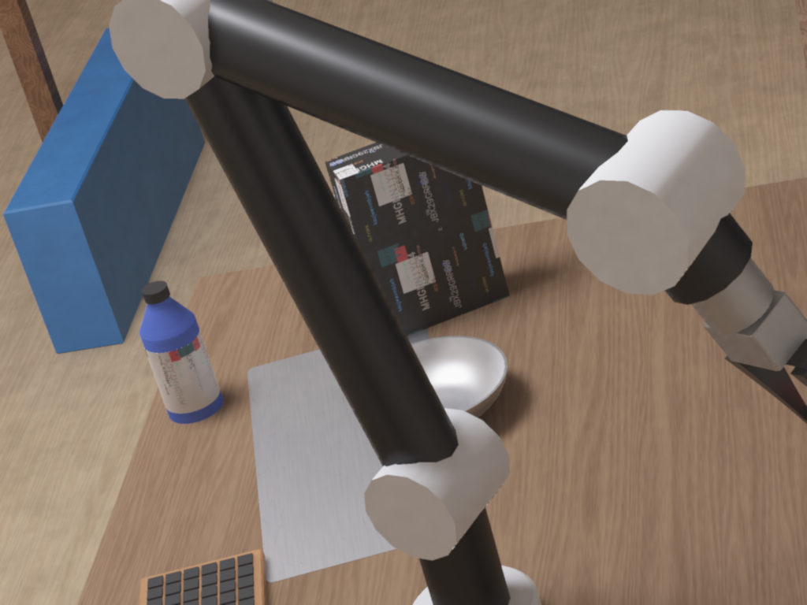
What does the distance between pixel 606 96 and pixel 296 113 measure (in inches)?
28.95

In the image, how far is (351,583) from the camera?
2.063 meters

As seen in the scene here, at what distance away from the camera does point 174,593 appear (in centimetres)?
209.2

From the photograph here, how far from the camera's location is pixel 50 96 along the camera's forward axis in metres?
4.293

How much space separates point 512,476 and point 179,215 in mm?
2311

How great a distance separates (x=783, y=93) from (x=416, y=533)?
99.40 inches

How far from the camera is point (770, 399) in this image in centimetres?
215.9

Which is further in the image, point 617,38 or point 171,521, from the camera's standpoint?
point 617,38

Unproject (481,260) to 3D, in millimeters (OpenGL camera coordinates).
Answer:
(92, 49, -2440)

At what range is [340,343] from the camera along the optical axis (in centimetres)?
177.5

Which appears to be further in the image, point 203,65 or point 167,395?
point 167,395

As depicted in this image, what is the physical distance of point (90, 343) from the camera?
3.938 meters

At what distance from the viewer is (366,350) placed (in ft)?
5.830

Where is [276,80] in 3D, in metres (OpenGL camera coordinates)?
(-0.099, 0.173, -1.619)

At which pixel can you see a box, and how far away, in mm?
(419, 234), 2400 mm

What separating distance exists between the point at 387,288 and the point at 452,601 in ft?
1.986

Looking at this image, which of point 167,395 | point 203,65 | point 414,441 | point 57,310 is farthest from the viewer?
point 57,310

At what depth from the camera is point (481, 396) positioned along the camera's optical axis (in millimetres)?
2288
